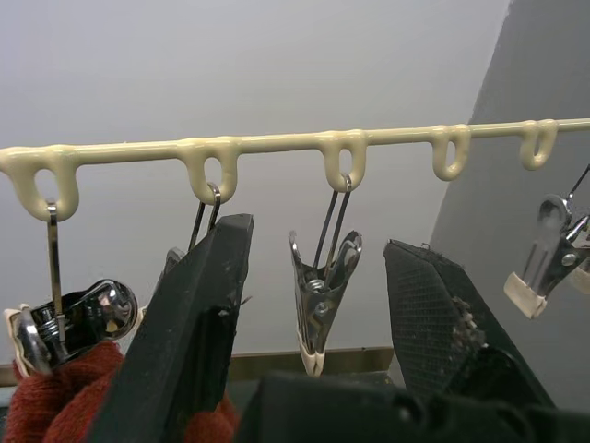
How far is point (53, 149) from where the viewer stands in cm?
13.1

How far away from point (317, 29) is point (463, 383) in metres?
0.622

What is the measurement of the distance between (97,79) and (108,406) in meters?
0.634

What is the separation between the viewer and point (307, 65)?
23.97 inches

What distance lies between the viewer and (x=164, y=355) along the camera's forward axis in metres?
0.061

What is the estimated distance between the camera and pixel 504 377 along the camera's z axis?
64 mm

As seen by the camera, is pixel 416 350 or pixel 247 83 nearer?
pixel 416 350

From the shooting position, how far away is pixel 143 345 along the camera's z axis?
0.204ft

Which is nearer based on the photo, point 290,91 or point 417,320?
point 417,320

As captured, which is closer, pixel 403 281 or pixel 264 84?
pixel 403 281

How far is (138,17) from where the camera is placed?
535mm

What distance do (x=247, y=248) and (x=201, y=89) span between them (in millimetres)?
577

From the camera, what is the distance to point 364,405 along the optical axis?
0.053 meters

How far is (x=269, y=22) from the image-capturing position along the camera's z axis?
0.570 meters

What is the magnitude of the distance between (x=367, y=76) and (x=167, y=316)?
645mm

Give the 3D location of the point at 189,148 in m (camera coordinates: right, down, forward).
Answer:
(-0.042, -0.029, 0.145)

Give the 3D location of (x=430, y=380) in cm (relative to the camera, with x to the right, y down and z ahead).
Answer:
(2.7, 3.2, 7.3)

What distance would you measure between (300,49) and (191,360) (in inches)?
24.15

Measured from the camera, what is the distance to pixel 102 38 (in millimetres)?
539

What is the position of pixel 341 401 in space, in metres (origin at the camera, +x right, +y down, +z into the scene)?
(0.007, 0.027, 0.054)

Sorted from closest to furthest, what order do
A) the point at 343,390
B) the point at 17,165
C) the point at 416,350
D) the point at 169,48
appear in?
the point at 343,390 < the point at 416,350 < the point at 17,165 < the point at 169,48

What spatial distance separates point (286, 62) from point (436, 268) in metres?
0.587

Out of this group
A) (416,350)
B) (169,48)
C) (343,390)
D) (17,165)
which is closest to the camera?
(343,390)
